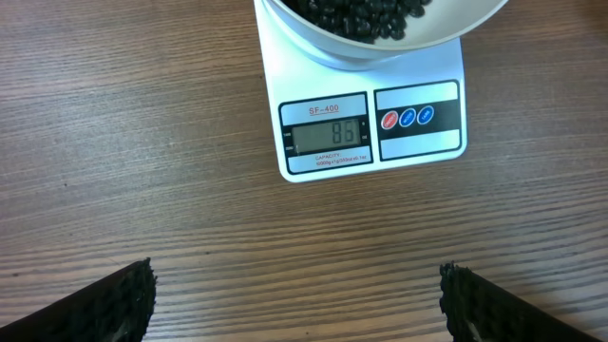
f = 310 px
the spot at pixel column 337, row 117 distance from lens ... 9.3 inches.
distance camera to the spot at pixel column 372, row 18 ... 8.0 inches.
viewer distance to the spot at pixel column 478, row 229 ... 10.6 inches.
